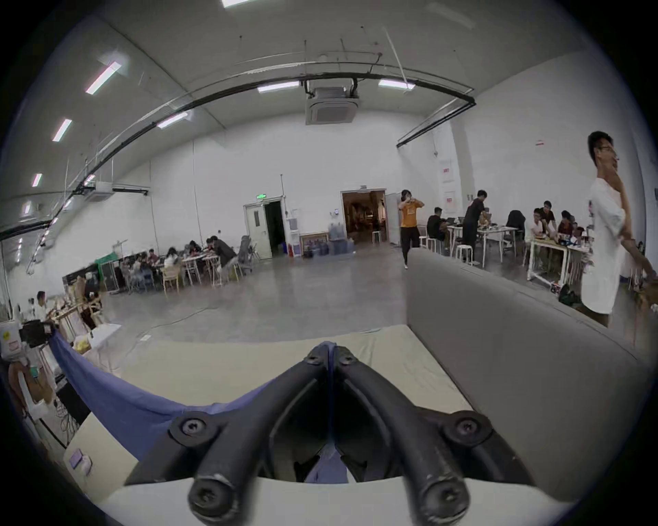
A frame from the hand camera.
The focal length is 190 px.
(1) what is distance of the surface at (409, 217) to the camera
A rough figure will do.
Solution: 3.7 m.
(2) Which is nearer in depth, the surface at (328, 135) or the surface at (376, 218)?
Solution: The surface at (328, 135).
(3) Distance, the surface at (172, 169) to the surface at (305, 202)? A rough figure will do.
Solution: 5.8 m.
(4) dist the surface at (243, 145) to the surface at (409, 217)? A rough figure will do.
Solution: 6.1 m.
